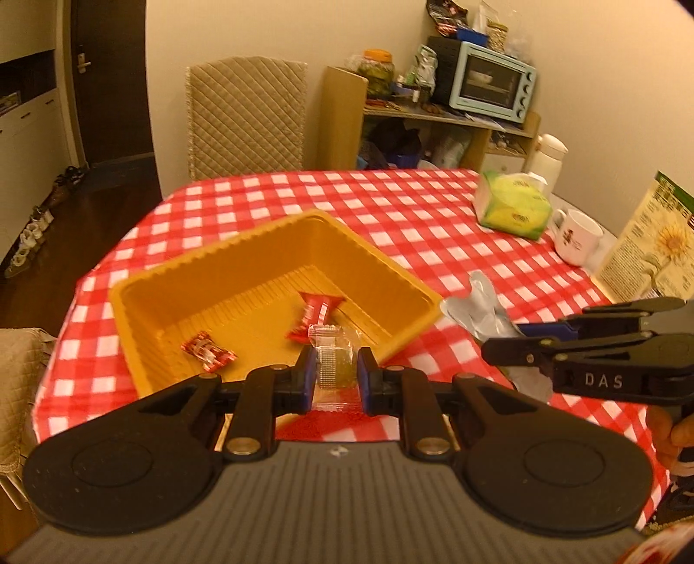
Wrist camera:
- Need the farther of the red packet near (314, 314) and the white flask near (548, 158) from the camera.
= white flask
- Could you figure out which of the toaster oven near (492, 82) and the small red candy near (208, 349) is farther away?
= toaster oven
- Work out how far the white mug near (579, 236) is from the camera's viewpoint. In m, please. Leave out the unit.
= 0.469
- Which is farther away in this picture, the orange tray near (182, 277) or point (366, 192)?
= point (366, 192)
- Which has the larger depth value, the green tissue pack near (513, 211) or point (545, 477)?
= green tissue pack near (513, 211)
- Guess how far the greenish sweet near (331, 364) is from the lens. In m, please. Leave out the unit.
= 0.140
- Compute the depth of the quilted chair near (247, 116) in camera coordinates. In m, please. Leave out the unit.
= 1.018
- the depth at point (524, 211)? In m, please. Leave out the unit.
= 0.516
